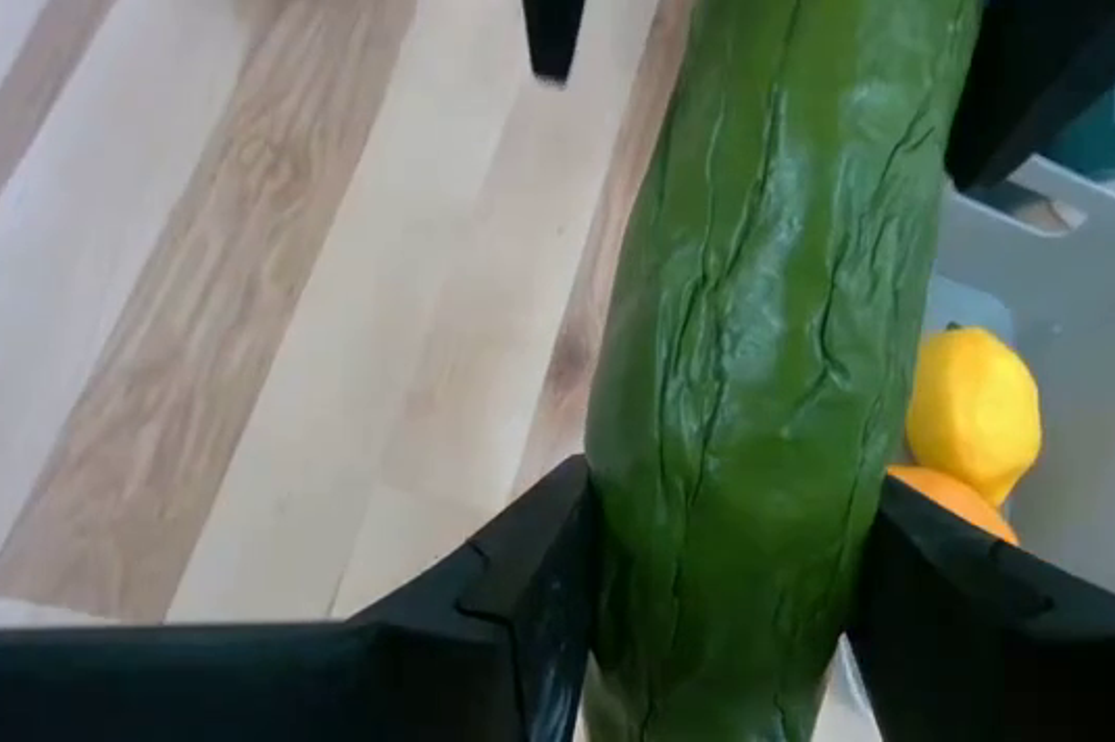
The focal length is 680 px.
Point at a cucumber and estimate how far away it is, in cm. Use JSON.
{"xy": [751, 386], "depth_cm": 8.0}
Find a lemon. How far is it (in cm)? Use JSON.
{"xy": [974, 415], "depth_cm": 25.4}
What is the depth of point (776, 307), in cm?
7.9
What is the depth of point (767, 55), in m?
0.08
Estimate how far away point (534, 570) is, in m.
0.07
